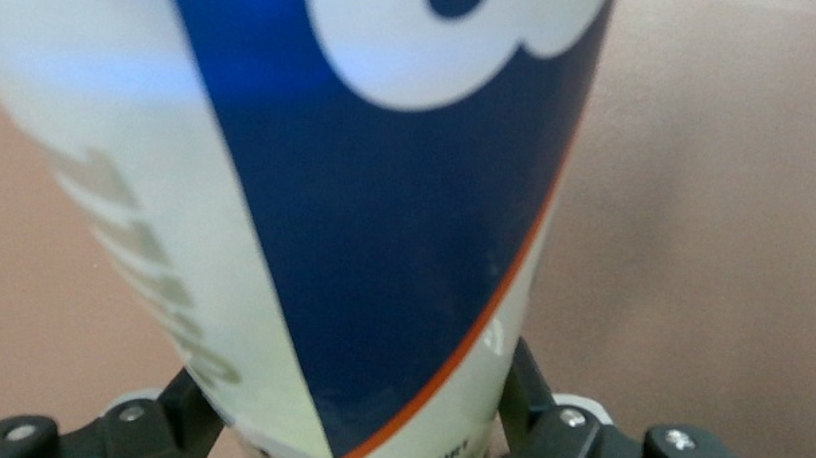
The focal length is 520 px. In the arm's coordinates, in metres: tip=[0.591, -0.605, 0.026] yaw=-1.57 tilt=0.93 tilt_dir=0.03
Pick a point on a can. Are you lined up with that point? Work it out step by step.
Can: pixel (369, 120)
Spot straight below the gripper: (375, 408)
Gap right in the image ≈ 0.015 m
Gap up in the image ≈ -0.035 m, after correcting for the viewing angle (in raw pixels, the point is above the landing spot)
Image right, in the arm's axes = (cos(yaw), sin(yaw)) = (cos(-1.57), sin(-1.57)) = (0.001, -1.000)
Image up, in the arm's axes = (-sin(yaw), cos(yaw)) = (1.000, 0.001)
Move = gap right × image right + gap up × image up = 0.015 × (0.001, -1.000) + (-0.035) × (1.000, 0.001) = (-0.035, -0.015) m
Target = tip + move = (0.591, -0.605) + (-0.035, -0.015) = (0.556, -0.620) m
Distance to move = √((-0.035)² + (-0.015)²) = 0.038 m
Lined up (within 0.02 m)? 0.038 ≥ 0.02, so no
